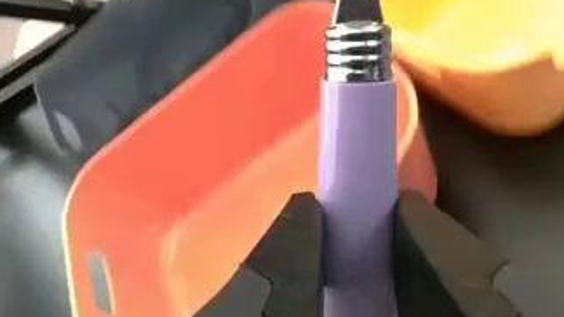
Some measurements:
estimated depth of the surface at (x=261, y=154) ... 15.6 in
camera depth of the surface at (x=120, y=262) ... 13.9 in
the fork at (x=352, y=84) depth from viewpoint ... 3.8 in
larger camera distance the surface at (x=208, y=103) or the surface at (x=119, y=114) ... the surface at (x=119, y=114)
